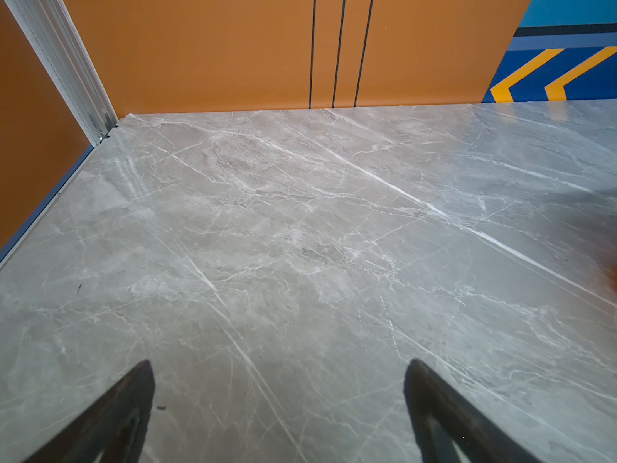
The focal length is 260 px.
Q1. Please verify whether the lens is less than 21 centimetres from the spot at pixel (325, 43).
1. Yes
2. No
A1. 2

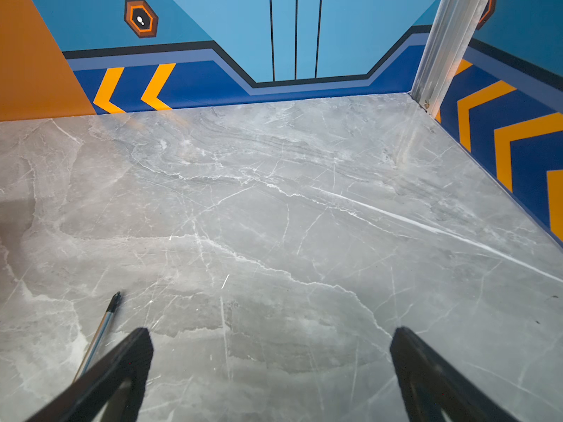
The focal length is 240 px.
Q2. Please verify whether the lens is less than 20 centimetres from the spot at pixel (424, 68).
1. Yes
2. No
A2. 2

